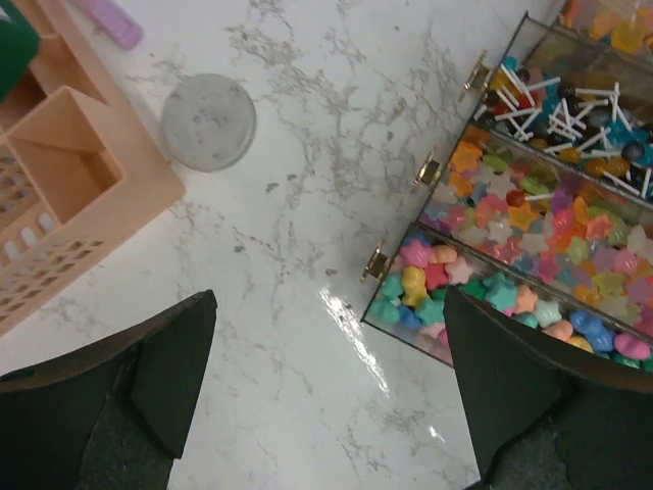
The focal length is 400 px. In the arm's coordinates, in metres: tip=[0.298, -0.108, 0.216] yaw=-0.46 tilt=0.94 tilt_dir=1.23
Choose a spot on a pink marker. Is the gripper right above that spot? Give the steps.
Pink marker: pixel (118, 20)
Going straight down, the gripper lands at: (369, 280)
Gap right in the picture: about -0.219 m
Gap up in the picture: about 0.233 m
Picture right, in the arm's axes = (cos(yaw), sin(yaw)) = (cos(-0.46), sin(-0.46)) = (0.896, -0.444)
Picture up, in the arm's axes = (-sin(yaw), cos(yaw)) = (0.444, 0.896)
Move = gap right * picture right + gap up * picture up = -0.219 * (0.896, -0.444) + 0.233 * (0.444, 0.896) = (-0.093, 0.306) m
Goal = tip + move = (0.298, -0.108) + (-0.093, 0.306) = (0.205, 0.198) m
Length of the move = sqrt((-0.093)^2 + 0.306^2) = 0.320 m
Lined up (within 0.02 m)? 0.320 >= 0.02, so no
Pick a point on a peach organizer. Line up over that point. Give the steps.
Peach organizer: pixel (87, 178)
Going straight down, the gripper lands at: (369, 280)
Gap right in the picture: about -0.246 m
Gap up in the picture: about 0.091 m
Picture right, in the arm's axes = (cos(yaw), sin(yaw)) = (cos(-0.46), sin(-0.46)) = (0.896, -0.444)
Picture up, in the arm's axes = (-sin(yaw), cos(yaw)) = (0.444, 0.896)
Move = gap right * picture right + gap up * picture up = -0.246 * (0.896, -0.444) + 0.091 * (0.444, 0.896) = (-0.180, 0.191) m
Goal = tip + move = (0.298, -0.108) + (-0.180, 0.191) = (0.118, 0.083) m
Length of the move = sqrt((-0.180)^2 + 0.191^2) = 0.262 m
Lined up to begin with (within 0.02 m)? 0.262 >= 0.02, so no
